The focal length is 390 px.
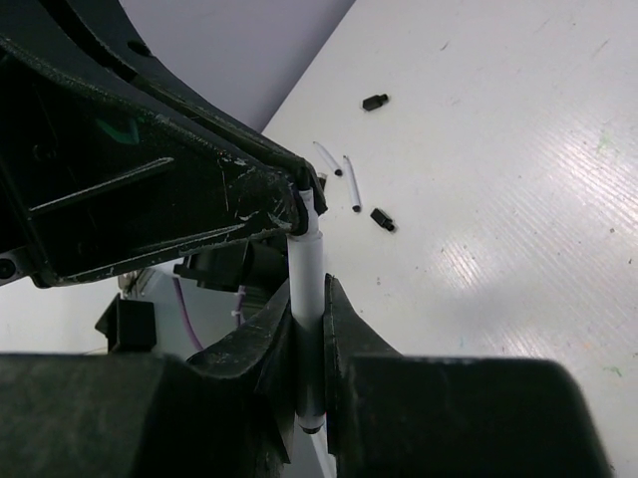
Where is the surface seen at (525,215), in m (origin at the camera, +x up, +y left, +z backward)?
(0.019, -0.176, -0.344)

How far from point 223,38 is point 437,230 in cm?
44.6

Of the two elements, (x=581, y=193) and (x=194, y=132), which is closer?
(x=194, y=132)

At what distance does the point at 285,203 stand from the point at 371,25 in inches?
21.79

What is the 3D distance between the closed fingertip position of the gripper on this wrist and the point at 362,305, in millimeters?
313

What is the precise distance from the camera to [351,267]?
479mm

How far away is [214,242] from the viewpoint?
10.1 centimetres

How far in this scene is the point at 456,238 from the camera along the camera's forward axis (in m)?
0.388

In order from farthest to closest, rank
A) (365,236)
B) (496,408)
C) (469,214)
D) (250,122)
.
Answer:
(250,122)
(365,236)
(469,214)
(496,408)

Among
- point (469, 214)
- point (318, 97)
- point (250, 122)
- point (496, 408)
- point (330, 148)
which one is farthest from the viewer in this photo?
point (250, 122)

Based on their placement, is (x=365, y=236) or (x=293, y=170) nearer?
(x=293, y=170)

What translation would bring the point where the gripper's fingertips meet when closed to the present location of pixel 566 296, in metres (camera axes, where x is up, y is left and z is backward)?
(-0.029, -0.196, -0.158)

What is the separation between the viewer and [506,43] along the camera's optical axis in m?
0.395

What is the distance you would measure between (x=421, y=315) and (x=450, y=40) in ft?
1.030

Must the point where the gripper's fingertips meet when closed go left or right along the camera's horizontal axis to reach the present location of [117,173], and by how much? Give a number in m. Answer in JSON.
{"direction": "left", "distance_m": 0.054}

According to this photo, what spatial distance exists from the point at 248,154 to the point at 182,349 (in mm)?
721

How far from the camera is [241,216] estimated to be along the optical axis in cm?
9.5

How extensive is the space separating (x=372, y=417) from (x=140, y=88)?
0.359 ft

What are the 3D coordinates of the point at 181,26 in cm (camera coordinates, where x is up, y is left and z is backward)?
(30.6, 21.0, -56.2)

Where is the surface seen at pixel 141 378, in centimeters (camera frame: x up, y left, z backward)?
(-1.2, 1.6, -3.3)

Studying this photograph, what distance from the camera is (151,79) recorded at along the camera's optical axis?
0.359 feet

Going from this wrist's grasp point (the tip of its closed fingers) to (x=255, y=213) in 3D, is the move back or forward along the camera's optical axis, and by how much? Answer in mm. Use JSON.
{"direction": "back", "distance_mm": 56}

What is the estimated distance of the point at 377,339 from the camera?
89 mm

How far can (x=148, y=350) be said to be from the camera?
0.809m

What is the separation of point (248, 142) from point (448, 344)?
0.327m

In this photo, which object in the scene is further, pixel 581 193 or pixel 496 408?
pixel 581 193

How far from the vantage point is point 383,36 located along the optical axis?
20.87 inches
